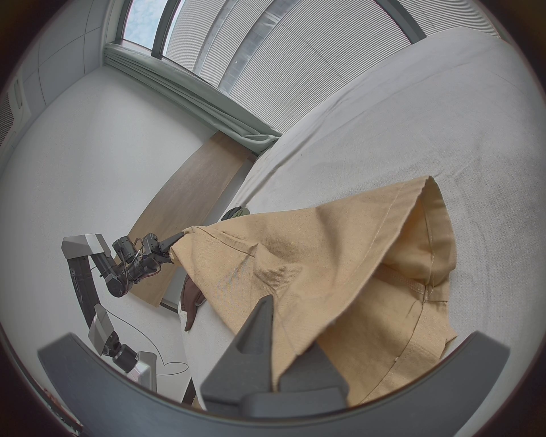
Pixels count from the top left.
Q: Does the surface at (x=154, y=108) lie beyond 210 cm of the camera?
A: Nope.
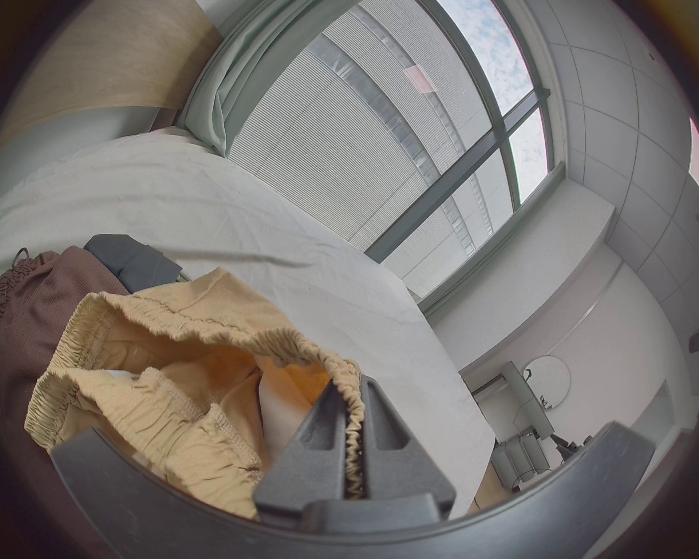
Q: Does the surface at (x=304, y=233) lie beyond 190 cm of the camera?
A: Nope.
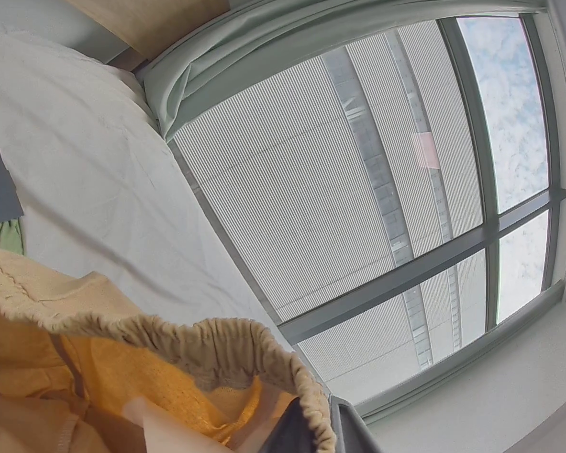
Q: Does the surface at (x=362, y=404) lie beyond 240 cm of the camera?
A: Nope.
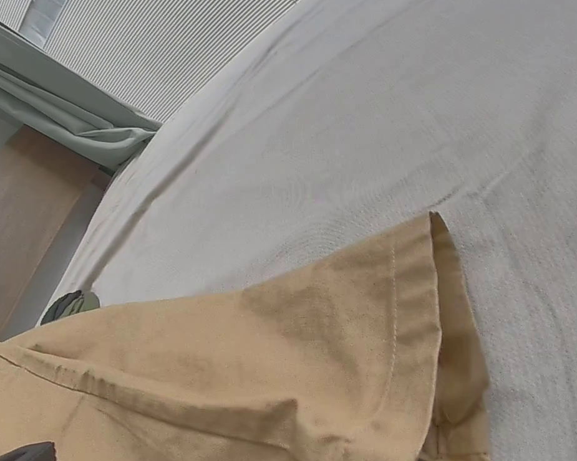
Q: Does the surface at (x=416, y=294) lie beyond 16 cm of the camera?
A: Nope.
